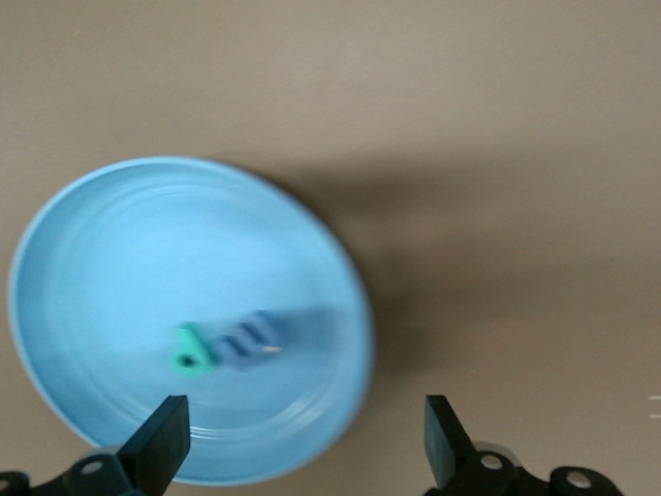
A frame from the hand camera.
In this wrist-cam shot, is the blue plate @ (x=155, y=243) right of the fingers? Yes or no?
no
What is the depth gap between the gripper fingertips and the blue plate, along the approach direction only? Tell me briefly.
Looks like 2.3 inches.
How much do I need to move up or down, in my own frame, to center the gripper on the blue plate? Answer in a sentence.
Jog 2.5 inches up.
